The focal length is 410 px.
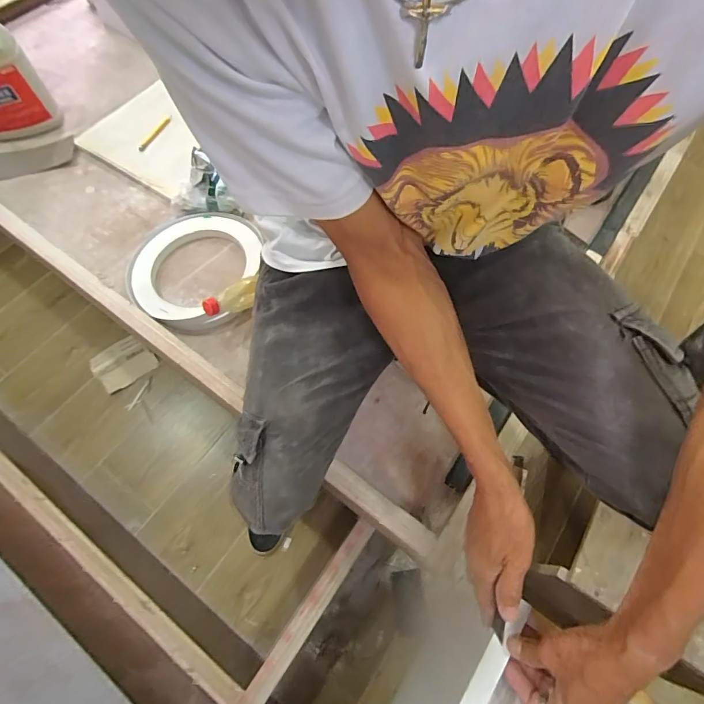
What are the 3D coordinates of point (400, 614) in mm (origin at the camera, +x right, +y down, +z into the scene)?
(105, 566, 874)

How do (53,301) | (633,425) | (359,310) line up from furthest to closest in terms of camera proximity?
1. (53,301)
2. (359,310)
3. (633,425)

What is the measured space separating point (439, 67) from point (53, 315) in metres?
1.42

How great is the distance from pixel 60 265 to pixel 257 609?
2.724 feet

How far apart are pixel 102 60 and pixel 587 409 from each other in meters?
1.57

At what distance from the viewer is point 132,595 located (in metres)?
0.73

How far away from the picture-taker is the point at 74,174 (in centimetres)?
97.8

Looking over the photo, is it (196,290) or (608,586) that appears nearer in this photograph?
(608,586)

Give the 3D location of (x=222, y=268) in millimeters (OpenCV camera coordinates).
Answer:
(-270, -174, 848)

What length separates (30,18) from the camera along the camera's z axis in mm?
1394

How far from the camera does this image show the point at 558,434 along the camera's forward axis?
372mm

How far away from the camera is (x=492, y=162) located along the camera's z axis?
0.25 metres

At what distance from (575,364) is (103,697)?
2.106 ft

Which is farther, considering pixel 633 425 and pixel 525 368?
pixel 525 368

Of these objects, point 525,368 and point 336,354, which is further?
point 336,354

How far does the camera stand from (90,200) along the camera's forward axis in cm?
94.8

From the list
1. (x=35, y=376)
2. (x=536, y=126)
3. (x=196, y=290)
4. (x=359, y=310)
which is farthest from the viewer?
(x=35, y=376)

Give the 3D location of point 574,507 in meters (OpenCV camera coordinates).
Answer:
(0.527, 0.370, 0.963)

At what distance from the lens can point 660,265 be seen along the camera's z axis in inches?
50.09

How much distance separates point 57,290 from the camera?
131.2 centimetres

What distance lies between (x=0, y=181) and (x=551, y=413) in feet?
4.27

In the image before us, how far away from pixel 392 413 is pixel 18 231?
876 millimetres

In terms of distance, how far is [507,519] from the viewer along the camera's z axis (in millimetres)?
378
